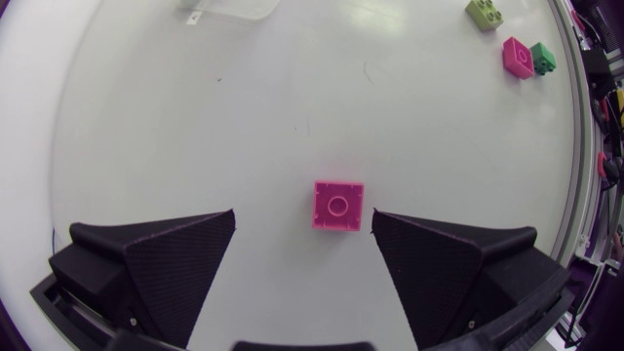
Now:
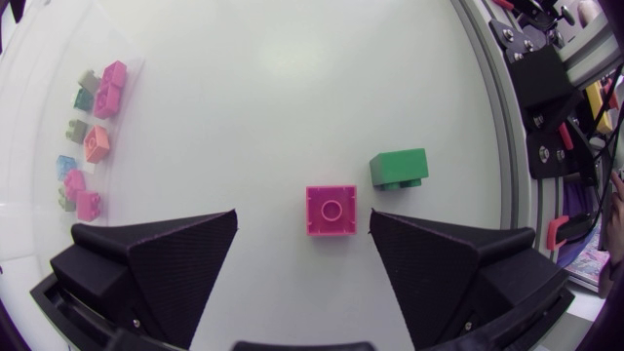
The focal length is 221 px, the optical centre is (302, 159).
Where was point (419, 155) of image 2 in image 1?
[551, 56]
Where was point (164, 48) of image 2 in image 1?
out of view
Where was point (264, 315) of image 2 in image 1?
[472, 126]
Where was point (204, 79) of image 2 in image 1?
out of view
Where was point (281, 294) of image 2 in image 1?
[486, 109]
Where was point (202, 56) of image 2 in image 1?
out of view
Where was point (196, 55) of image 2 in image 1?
out of view
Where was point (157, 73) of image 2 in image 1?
out of view
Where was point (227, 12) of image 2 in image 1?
out of view
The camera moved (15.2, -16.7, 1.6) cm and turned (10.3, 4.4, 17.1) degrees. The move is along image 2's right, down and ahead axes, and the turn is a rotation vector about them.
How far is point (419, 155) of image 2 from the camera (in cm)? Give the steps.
In image 1: (551, 56)
Lens distortion: too large to triangulate
Estimated depth ~ 12.5 cm
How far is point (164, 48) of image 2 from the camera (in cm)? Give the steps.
In image 1: out of view, so can't triangulate
Estimated depth ~ 20.2 cm
